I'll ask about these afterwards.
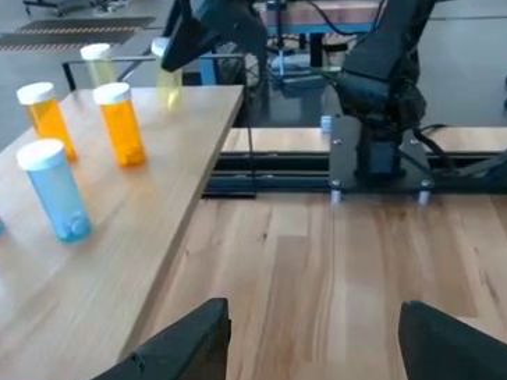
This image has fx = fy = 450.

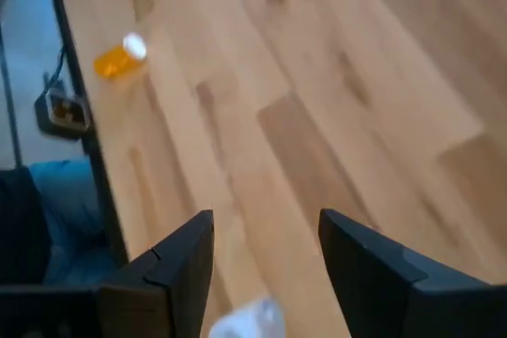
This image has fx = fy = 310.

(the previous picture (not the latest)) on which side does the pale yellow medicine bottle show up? left
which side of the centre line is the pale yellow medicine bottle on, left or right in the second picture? left
